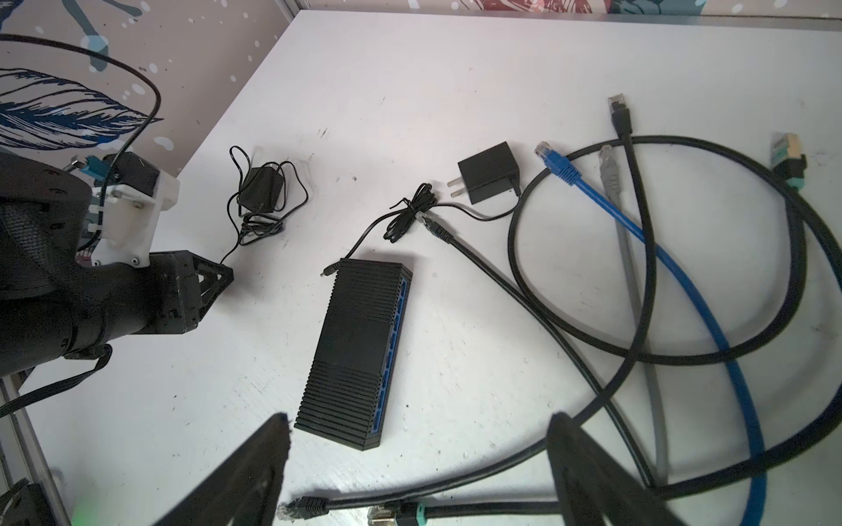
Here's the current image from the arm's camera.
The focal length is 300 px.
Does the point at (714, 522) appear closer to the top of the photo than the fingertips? No.
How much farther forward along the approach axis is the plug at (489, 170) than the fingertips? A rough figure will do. 21 centimeters.
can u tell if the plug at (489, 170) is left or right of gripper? Right.
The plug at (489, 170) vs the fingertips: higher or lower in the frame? Higher.
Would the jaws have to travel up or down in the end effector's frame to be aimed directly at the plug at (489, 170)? Up.
